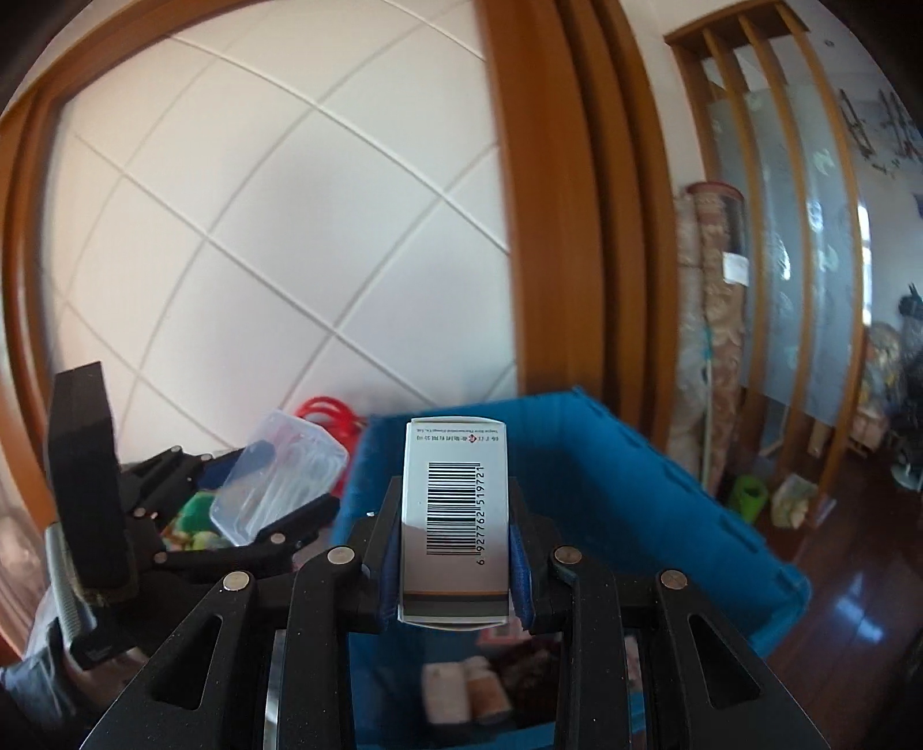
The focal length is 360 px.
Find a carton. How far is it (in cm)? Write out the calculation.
Position in the image: (456, 519)
Edges: (400, 522), (509, 525)
Span in pixels = √((509 − 400)² + (525 − 522)²) = 109 px
Real span ≈ 2.9 cm
Depth = focal length × real span / span in pixels = 360 × 2.9 / 109 = 9.6 cm
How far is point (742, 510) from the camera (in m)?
0.881
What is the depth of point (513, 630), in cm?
43.0
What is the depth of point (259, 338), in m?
0.763
